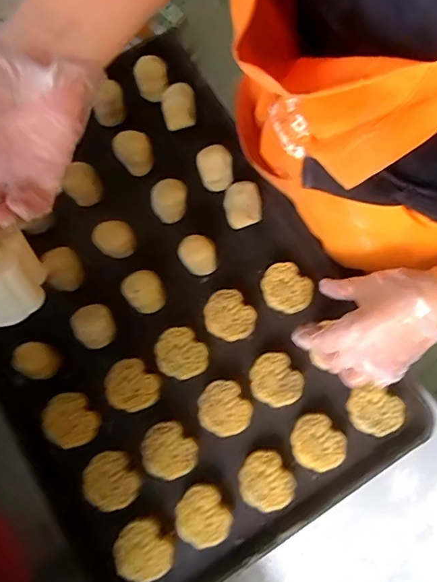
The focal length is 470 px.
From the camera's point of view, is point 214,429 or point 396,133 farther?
point 214,429

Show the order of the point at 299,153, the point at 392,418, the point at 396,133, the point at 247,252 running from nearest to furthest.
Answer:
1. the point at 396,133
2. the point at 299,153
3. the point at 392,418
4. the point at 247,252

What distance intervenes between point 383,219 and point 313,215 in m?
0.08

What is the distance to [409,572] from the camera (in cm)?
55.7

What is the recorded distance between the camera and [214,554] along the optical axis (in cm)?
53.1

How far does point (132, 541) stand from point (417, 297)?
1.270 ft

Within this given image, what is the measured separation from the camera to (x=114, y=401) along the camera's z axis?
556 millimetres

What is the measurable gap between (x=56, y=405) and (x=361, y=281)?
1.190 feet

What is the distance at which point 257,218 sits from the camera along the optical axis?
563 millimetres

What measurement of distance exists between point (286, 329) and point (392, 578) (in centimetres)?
32.0

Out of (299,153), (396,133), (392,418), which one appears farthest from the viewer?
(392,418)

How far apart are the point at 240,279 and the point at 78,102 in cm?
30.2

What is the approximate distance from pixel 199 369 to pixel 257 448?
0.11m

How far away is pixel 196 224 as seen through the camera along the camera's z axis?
0.61m

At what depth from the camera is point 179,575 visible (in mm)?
529

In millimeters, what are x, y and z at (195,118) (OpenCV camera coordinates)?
(-27, -228, 605)

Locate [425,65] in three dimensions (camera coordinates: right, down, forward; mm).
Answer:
(100, -109, 209)

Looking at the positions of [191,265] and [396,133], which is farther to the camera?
[191,265]

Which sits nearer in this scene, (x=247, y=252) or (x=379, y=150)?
(x=379, y=150)

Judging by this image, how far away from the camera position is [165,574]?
1.732 ft

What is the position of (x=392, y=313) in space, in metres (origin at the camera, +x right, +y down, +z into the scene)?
(0.159, 0.019, 0.411)

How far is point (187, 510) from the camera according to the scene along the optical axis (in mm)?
523

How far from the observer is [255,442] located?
0.56m
